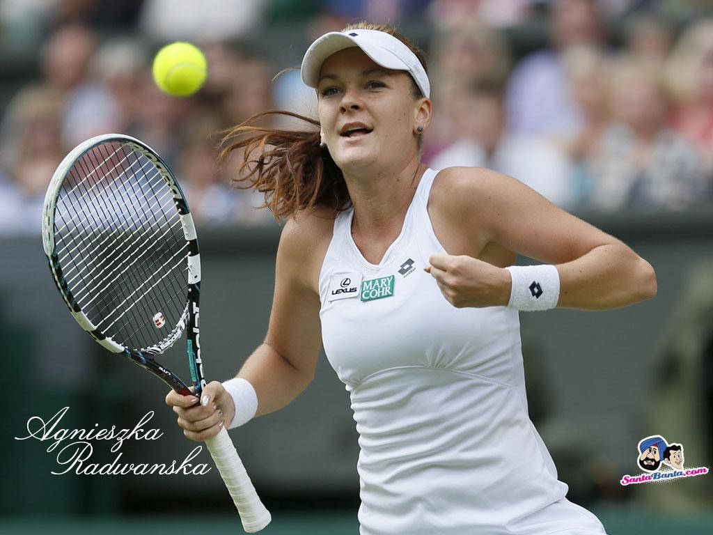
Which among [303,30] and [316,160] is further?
[303,30]

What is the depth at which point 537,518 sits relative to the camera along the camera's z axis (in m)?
5.81

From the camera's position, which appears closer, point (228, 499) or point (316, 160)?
point (316, 160)

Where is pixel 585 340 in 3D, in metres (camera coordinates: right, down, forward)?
(1.12, 0.36, 11.44)

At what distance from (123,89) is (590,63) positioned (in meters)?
3.46

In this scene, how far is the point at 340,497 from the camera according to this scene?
38.6ft

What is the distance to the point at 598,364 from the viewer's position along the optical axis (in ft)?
37.3

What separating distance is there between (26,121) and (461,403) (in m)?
9.86

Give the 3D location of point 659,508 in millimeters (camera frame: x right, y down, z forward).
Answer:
(1442, 1147, 11094)

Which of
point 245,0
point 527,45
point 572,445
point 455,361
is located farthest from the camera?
point 245,0

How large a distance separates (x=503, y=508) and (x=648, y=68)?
7.47 metres

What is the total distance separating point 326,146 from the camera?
21.7 ft

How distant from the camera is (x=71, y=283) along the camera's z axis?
32.0 ft

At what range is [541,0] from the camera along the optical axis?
1464cm

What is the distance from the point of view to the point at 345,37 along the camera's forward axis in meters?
6.11

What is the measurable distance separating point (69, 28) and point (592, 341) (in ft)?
20.8

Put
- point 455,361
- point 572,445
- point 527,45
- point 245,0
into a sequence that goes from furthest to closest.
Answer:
point 245,0 > point 527,45 > point 572,445 > point 455,361

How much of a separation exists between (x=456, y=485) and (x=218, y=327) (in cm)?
641

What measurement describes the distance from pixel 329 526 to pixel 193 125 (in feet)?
12.4

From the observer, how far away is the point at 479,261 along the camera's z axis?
5414 mm

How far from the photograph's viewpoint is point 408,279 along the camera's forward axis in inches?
235

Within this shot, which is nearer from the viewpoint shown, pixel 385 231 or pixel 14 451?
pixel 385 231

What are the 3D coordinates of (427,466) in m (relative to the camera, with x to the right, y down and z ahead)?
(0.18, 0.50, 5.88)
